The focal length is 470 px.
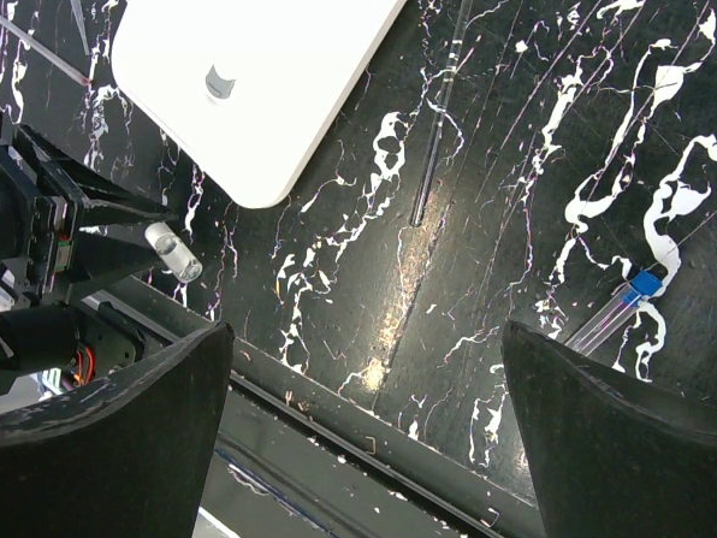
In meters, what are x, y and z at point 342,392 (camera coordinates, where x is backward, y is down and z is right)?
(-0.346, 0.091, -0.012)

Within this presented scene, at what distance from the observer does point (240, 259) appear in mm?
382

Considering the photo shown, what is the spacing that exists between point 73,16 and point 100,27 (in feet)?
0.134

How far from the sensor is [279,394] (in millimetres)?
389

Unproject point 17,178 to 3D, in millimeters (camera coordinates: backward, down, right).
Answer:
(-315, -59, -224)

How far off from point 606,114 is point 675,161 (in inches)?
1.70

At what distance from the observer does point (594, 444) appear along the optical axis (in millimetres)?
87

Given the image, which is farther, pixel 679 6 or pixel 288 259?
pixel 288 259

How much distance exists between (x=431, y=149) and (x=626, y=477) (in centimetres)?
25.1

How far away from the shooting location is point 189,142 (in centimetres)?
38.2

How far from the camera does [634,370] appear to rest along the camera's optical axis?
0.835ft

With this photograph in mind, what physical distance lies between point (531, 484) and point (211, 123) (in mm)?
346

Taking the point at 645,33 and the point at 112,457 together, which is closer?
the point at 112,457

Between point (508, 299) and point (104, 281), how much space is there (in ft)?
0.999

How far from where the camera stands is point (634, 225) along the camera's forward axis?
0.820 ft

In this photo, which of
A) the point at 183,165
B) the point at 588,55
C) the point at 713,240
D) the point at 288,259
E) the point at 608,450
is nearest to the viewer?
the point at 608,450

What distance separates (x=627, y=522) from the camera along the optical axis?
0.076 metres

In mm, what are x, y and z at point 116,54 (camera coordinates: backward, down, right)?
(-406, -182, -206)

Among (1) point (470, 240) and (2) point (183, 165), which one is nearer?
(1) point (470, 240)

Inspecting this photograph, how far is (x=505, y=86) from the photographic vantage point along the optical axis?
0.276m

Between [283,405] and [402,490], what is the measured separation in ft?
0.389

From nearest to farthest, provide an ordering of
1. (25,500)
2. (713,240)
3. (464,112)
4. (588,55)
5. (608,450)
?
(25,500) < (608,450) < (713,240) < (588,55) < (464,112)

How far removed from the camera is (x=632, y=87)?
0.246 m
